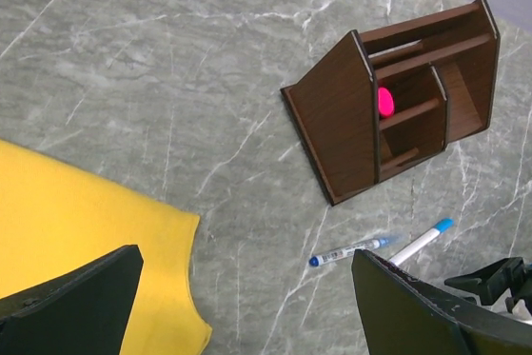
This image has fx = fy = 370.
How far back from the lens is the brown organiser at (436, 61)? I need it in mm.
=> around 360 millimetres
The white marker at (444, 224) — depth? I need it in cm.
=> around 49.0 centimetres
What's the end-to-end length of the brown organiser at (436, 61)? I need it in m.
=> around 0.224 metres
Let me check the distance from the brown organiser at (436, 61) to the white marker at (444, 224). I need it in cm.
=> around 22.1 centimetres
